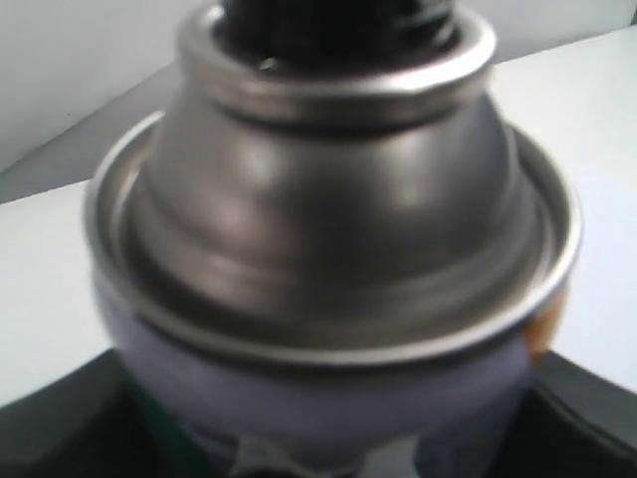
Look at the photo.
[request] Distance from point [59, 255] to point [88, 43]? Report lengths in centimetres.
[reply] They're about 20.2 centimetres apart.
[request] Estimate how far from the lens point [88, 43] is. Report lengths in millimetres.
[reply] Point [88, 43] sits about 447 millimetres away.
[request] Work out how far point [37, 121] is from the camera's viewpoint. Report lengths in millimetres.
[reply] Roughly 464 millimetres.
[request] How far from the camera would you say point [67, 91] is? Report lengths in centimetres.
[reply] Roughly 46.2 centimetres.
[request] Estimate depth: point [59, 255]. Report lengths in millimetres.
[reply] 368 millimetres from the camera.
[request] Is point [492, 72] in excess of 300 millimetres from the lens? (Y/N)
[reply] Y
